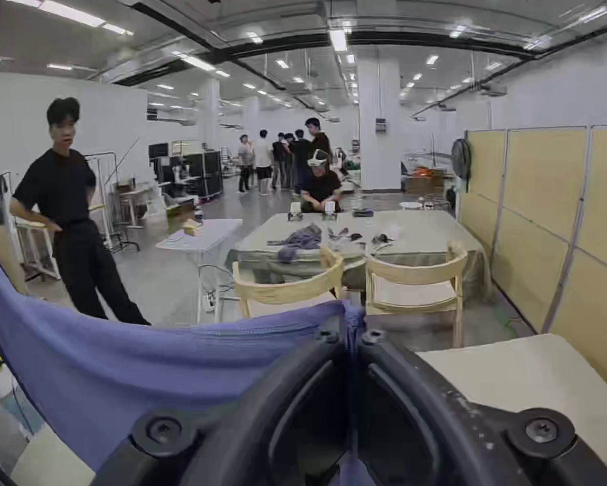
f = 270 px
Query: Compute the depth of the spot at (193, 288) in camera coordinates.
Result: Estimated at 2.767 metres.
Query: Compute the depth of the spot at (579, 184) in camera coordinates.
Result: Estimated at 0.868 metres.
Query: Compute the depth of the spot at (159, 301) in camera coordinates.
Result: Estimated at 2.513 metres.
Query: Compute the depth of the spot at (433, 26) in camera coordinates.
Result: Estimated at 4.504 metres.
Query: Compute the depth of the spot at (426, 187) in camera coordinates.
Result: Estimated at 5.835 metres.
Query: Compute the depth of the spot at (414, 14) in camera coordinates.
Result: Estimated at 4.707 metres.
